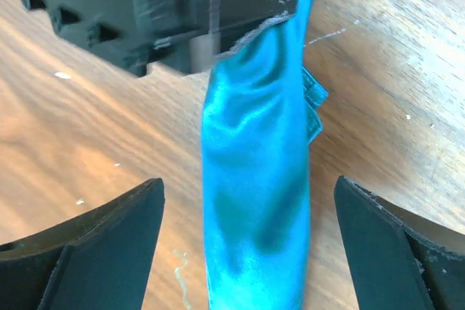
(1) Check whether the cloth at pixel (255, 140) sits less than 4.6 cm away from the jaw tips.
Solution: Yes
